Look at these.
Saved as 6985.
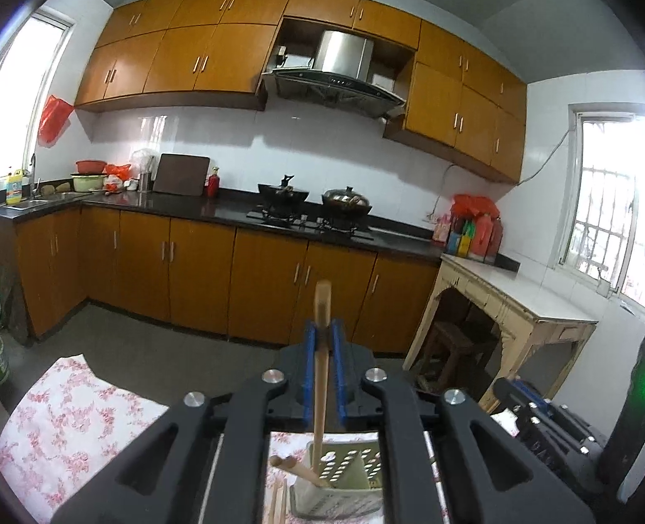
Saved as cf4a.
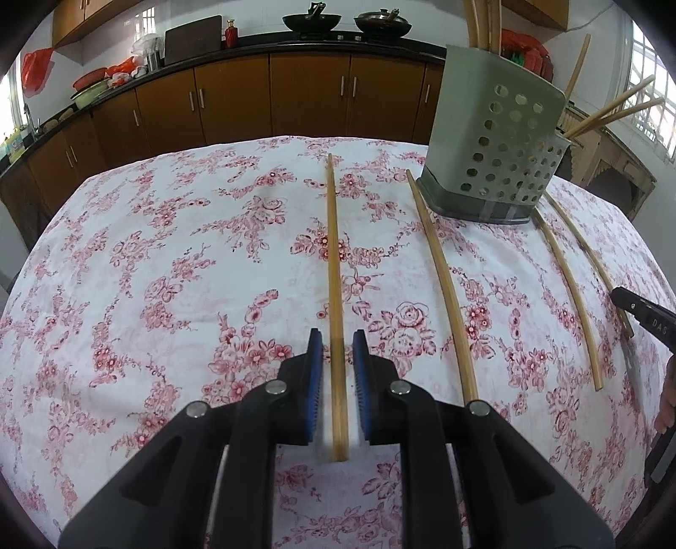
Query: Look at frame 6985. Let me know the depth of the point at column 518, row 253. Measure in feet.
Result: Close to 4.9 ft.
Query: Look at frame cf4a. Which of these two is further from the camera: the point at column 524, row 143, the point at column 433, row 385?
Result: The point at column 524, row 143 is further away.
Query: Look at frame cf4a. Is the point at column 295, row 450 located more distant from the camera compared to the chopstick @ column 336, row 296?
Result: no
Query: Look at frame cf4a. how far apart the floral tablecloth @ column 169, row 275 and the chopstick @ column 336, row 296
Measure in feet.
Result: Somewhere around 0.4 ft.
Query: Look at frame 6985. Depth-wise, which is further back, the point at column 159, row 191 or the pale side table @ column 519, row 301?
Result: the point at column 159, row 191
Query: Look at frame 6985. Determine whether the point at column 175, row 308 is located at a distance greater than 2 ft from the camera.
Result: yes
